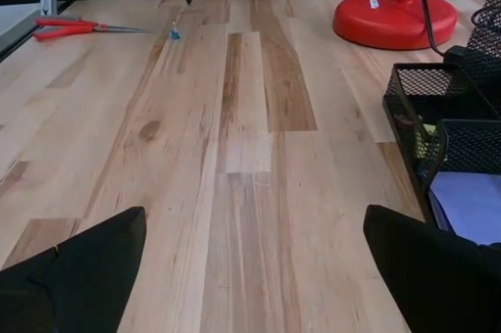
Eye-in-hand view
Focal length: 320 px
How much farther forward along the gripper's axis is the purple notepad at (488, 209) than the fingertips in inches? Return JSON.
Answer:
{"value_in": 2.9}
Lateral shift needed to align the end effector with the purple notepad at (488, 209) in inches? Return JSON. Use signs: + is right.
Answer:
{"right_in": 5.7}
